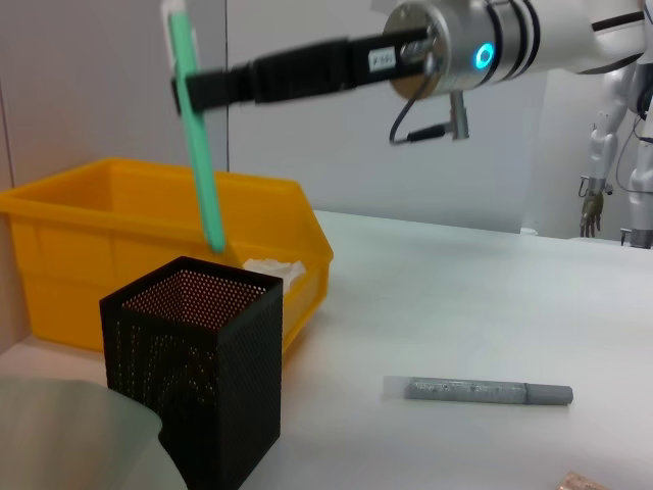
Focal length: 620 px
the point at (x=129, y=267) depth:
43 centimeters.
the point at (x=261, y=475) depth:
36 centimeters.
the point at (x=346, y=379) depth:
46 centimeters.
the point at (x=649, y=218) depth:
170 centimeters.
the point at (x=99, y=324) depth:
47 centimeters.
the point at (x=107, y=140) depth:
57 centimeters.
